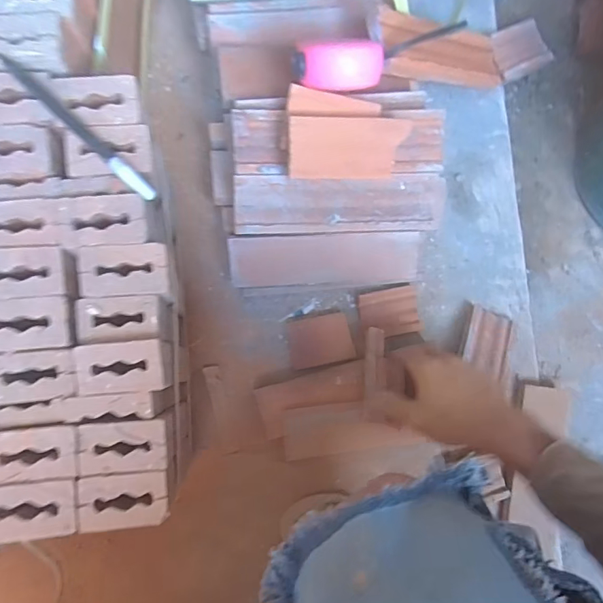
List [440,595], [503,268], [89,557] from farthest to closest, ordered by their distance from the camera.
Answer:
[503,268]
[89,557]
[440,595]

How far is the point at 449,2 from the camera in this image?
66.1 centimetres

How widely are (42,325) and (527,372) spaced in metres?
0.566

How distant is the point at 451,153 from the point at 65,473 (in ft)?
1.917

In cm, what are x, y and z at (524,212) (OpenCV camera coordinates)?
(30.1, -11.7, 64.5)

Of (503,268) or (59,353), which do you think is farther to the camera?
(503,268)

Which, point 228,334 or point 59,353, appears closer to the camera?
point 59,353

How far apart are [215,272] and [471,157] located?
0.377 metres

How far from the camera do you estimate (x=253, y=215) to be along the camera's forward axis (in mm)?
527

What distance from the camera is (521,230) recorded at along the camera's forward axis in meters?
0.642

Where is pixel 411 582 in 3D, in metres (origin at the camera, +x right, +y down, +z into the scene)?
(0.045, 0.115, 0.177)

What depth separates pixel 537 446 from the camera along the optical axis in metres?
0.365

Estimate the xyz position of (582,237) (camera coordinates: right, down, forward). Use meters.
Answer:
(0.387, -0.084, 0.656)

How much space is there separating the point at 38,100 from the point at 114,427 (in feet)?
0.821

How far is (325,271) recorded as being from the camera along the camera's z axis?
586 millimetres

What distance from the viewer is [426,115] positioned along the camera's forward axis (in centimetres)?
52.6

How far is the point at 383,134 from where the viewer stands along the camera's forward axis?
0.483 m

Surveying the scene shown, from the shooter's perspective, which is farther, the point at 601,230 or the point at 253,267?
the point at 601,230

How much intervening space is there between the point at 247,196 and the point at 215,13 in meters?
0.217

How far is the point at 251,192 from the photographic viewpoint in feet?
1.705

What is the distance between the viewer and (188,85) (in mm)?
627

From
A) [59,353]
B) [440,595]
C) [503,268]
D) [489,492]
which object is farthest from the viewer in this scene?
[503,268]

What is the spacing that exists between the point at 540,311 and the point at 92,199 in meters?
0.557
